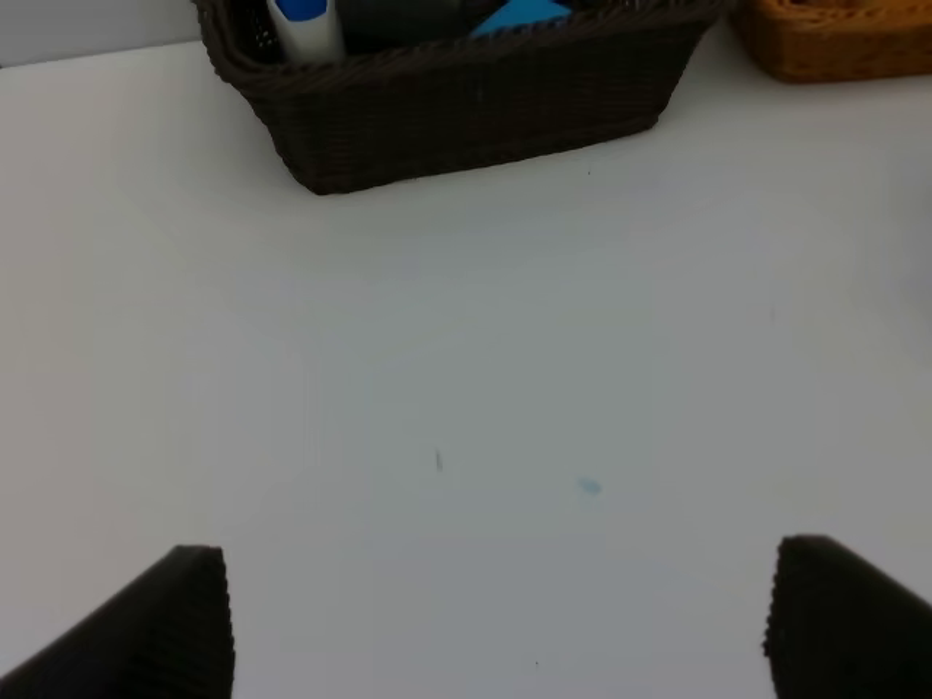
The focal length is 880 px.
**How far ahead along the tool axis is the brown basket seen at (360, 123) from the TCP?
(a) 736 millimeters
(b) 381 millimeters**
b

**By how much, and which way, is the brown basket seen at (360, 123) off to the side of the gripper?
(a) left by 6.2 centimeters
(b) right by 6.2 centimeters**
a

